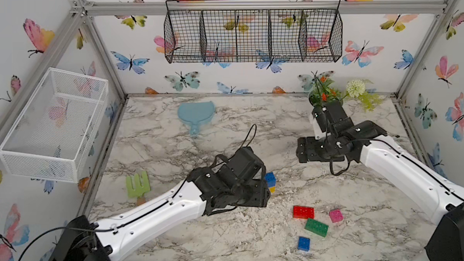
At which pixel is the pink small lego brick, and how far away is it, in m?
(336, 215), 0.886 m
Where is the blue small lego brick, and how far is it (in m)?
(303, 244), 0.837 m
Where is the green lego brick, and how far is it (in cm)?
(319, 228), 86.4 cm
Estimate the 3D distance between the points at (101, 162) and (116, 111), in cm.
24.6
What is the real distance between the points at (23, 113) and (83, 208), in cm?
44.3
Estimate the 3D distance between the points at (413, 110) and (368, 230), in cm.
58.0
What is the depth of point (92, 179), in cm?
104.2
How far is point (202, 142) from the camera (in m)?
1.089
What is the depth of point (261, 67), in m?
1.171
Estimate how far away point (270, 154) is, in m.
1.050
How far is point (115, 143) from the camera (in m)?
1.084
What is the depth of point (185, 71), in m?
1.194
